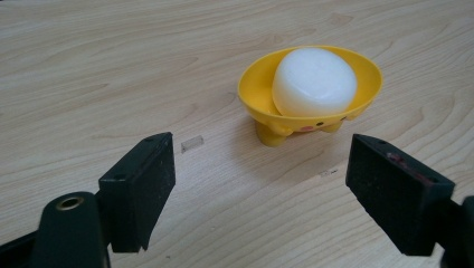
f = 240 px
Operator: Tell me the x, y and z of the white ball as seen from the camera, in centimetres, with x right, y down, z forward.
Robot: (5.9, -4.0, 18.4)
